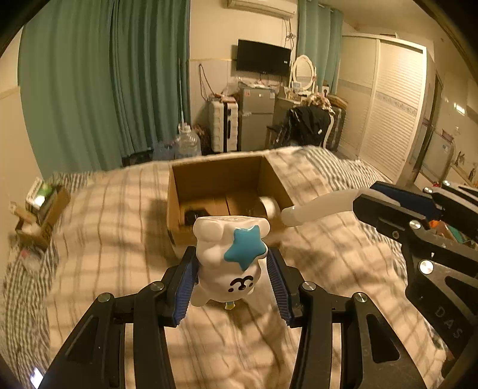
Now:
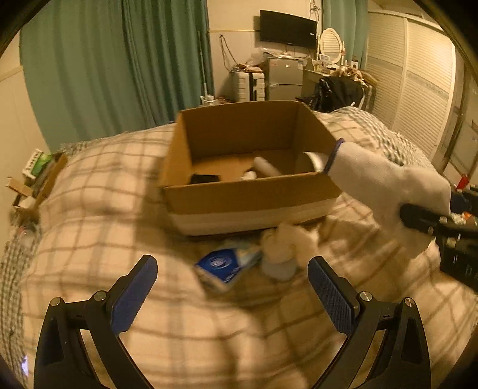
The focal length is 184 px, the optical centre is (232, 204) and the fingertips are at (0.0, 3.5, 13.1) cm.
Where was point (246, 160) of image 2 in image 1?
[220, 201]
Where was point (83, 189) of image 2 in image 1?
[98, 225]
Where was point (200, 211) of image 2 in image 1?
[192, 244]
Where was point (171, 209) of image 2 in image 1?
[173, 243]
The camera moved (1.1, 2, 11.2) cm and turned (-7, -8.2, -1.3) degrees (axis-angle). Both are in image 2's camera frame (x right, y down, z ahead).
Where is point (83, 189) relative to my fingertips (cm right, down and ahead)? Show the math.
In image 1: (98, 225)
Lens distortion: too large to triangulate
Depth by eye ~ 21.4 cm
Right of the camera ~ -22.8 cm
Down from the camera ~ -2.4 cm
From the fingertips = (right, down, depth) - fingertips = (-22.8, -2.4, 21.4) - (0.0, 3.5, 13.1) = (-22.8, -5.9, 8.3) cm
Between the fingers? no
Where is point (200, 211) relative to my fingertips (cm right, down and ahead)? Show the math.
In image 1: (192, 244)
Lens distortion: too large to triangulate
Depth by eye ~ 19.1 cm
Right of the camera = (x - centre x) * depth / focal length = (200 - 232) * 19.1 / 184 = -3.3 cm
Down from the camera = (y - centre y) * depth / focal length = (211 - 204) * 19.1 / 184 = 0.7 cm
From the fingertips = (right, down, depth) - fingertips = (-3.3, 0.7, 19.1) - (0.0, 3.5, 13.1) = (-3.3, -2.8, 6.0) cm
Between the fingers? no
